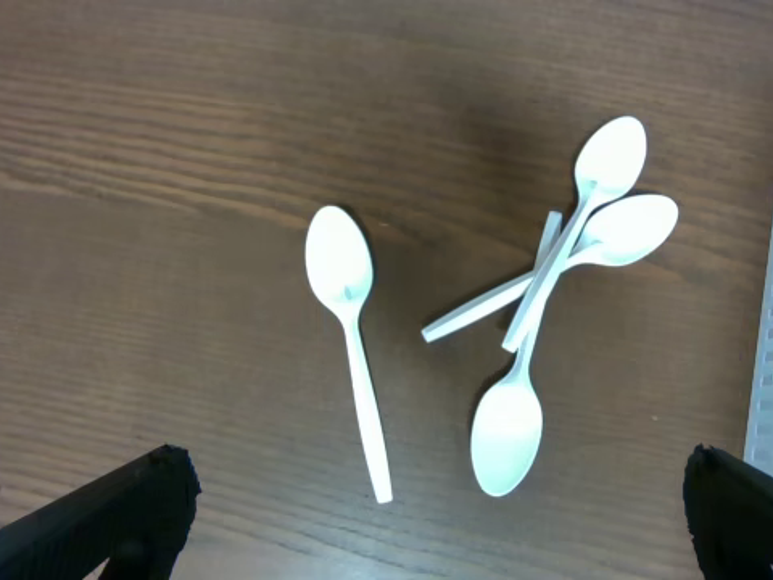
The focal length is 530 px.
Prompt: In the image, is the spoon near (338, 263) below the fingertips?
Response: no

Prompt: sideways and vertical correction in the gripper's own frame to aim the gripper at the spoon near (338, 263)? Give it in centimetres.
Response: 5.4 centimeters to the left; 4.7 centimeters down

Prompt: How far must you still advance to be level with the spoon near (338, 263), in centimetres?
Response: approximately 20.8 centimeters

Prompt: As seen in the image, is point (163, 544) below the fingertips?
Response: yes

